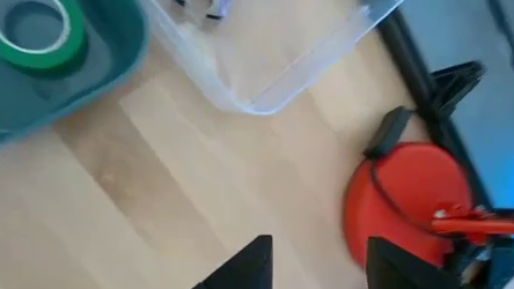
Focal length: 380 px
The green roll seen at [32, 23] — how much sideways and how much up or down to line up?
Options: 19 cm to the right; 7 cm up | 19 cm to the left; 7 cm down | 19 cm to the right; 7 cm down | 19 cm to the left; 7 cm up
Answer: 19 cm to the left; 7 cm up
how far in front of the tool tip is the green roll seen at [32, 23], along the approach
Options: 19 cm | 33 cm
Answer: 19 cm
